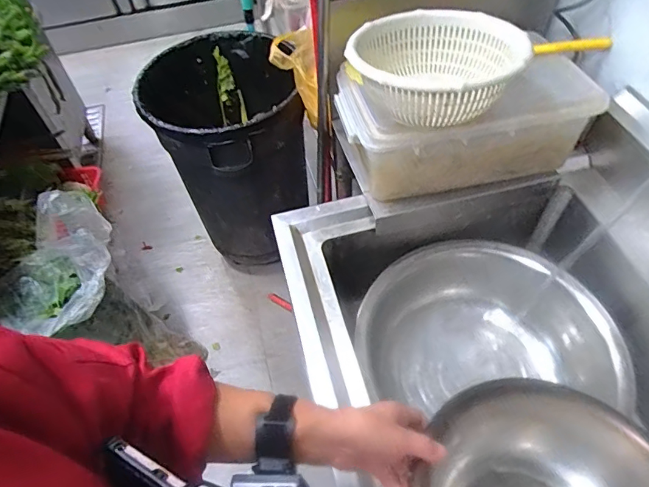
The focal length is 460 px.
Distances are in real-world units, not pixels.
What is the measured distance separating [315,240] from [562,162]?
0.527 metres

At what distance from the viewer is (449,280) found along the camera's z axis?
39.38 inches

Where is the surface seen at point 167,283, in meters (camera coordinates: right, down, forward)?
(-0.624, 0.161, 1.816)

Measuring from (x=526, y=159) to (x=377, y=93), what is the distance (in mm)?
347

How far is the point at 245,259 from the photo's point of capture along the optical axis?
5.668ft

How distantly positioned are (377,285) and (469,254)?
0.219 m

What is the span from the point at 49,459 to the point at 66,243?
41.16 inches

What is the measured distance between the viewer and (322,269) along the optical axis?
0.843 meters

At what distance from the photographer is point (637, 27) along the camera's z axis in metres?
0.835

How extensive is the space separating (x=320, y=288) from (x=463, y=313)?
370 millimetres

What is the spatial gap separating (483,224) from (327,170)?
1.404ft

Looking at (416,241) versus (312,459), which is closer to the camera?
(312,459)

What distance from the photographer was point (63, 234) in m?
1.159

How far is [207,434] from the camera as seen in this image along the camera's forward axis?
1.387 feet

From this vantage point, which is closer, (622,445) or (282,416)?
(282,416)

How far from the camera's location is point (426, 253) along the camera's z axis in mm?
971

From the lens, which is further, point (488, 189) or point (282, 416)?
point (488, 189)

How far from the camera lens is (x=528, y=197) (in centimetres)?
93.5

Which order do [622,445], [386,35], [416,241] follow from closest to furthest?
[622,445]
[386,35]
[416,241]

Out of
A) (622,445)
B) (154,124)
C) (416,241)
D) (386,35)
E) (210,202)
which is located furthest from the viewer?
(210,202)

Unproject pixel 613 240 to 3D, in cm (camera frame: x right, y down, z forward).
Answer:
(54.8, -0.5, 86.6)

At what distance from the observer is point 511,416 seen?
534 millimetres

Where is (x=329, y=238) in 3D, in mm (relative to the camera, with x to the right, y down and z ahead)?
(9, -9, 882)
